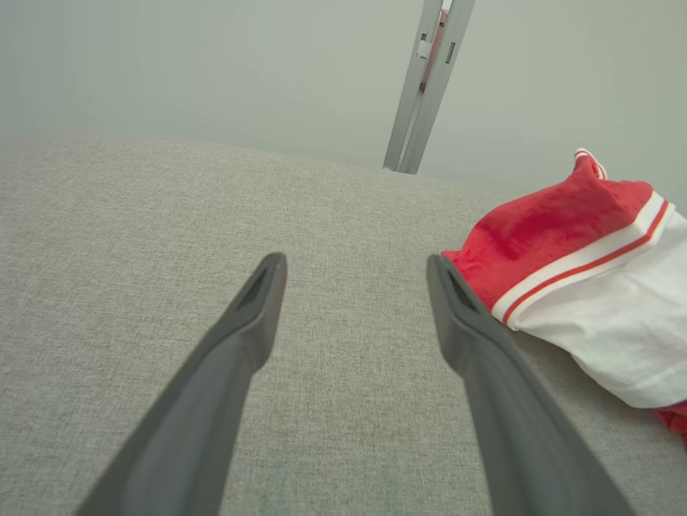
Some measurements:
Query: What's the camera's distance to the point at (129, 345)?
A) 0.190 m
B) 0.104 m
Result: A)
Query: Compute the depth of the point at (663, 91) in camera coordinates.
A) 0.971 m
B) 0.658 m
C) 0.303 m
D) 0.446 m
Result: B)
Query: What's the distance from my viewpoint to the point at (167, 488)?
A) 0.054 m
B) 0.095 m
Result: A)
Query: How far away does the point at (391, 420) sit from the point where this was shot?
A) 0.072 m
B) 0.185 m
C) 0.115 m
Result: B)
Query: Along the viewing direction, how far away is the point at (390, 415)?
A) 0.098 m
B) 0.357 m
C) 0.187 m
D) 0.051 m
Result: C)
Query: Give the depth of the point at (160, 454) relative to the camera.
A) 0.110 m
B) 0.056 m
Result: B)
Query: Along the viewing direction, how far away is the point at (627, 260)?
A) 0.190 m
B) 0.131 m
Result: A)
